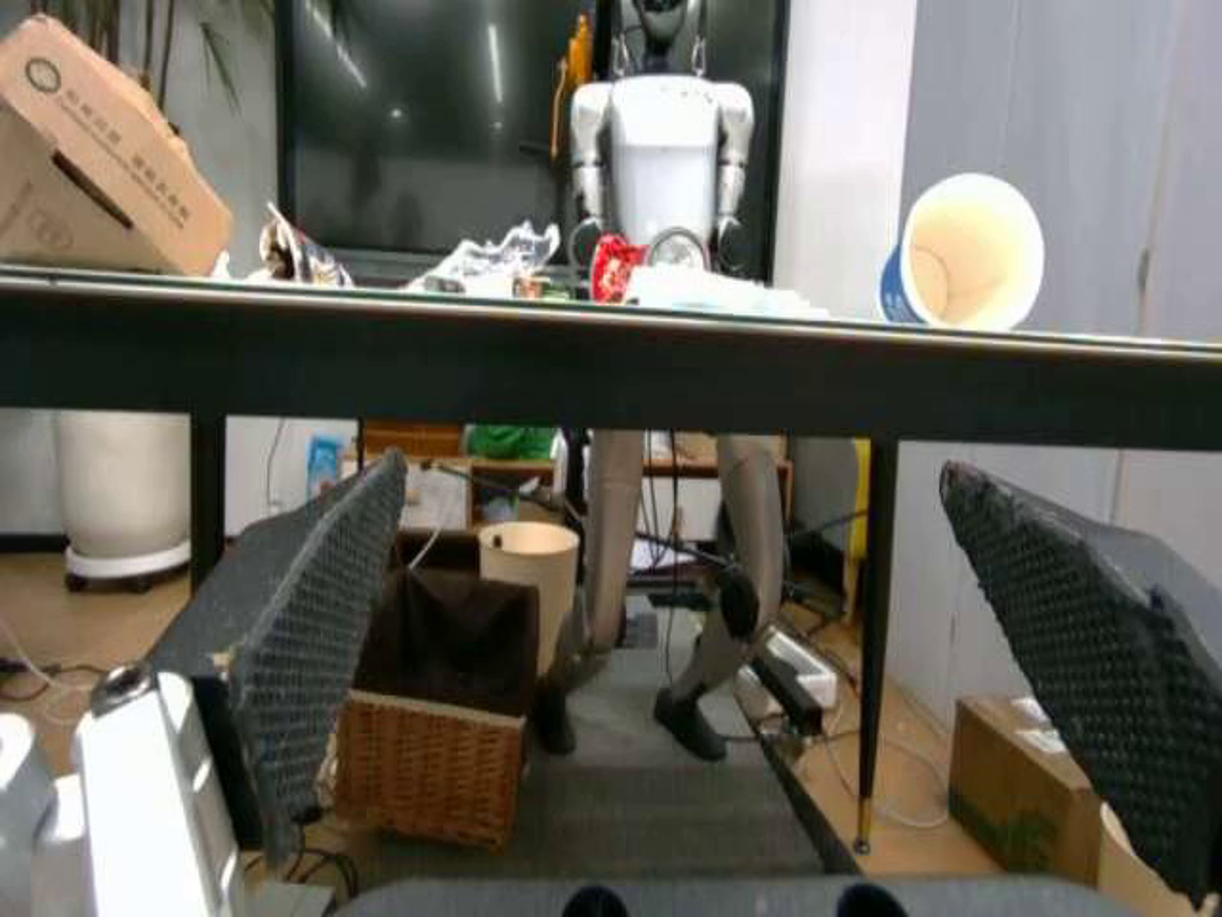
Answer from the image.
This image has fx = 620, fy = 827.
Operator: I need the length of the wicker basket at column 426, row 768.
[A] 11.6 inches [B] 6.1 inches
Robot: A
